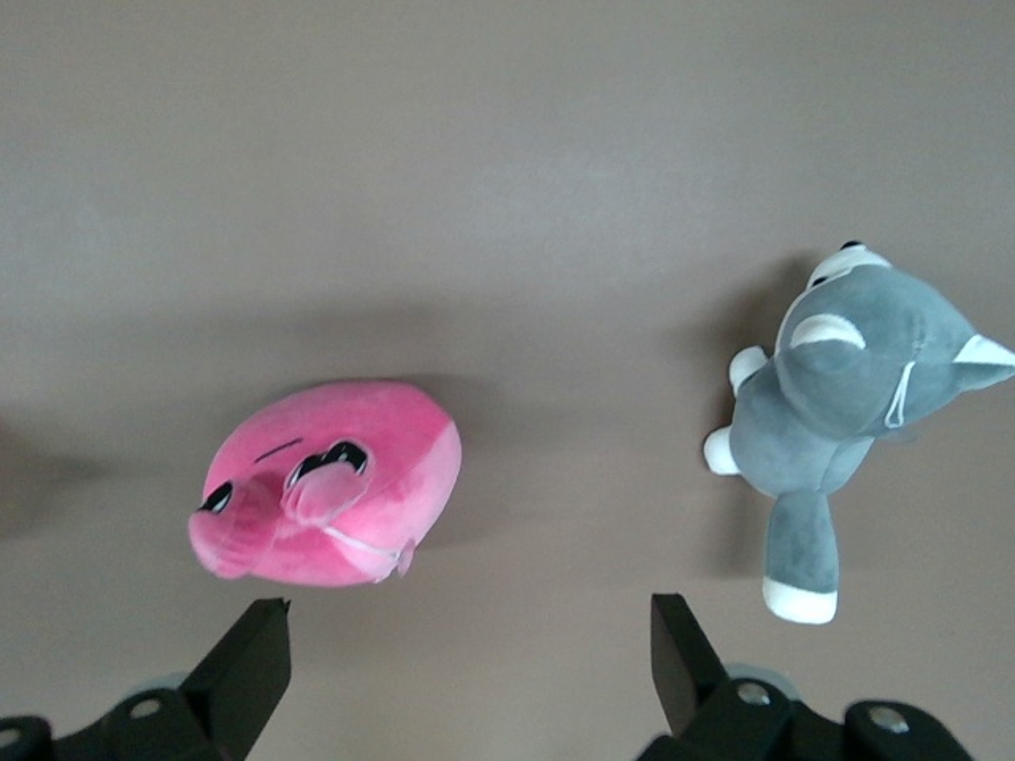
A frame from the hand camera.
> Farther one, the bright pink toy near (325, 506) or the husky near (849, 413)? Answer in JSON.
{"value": "husky"}
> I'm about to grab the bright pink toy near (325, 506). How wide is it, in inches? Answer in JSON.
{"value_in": 6.4}
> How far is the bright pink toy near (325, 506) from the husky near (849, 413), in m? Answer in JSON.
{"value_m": 0.328}
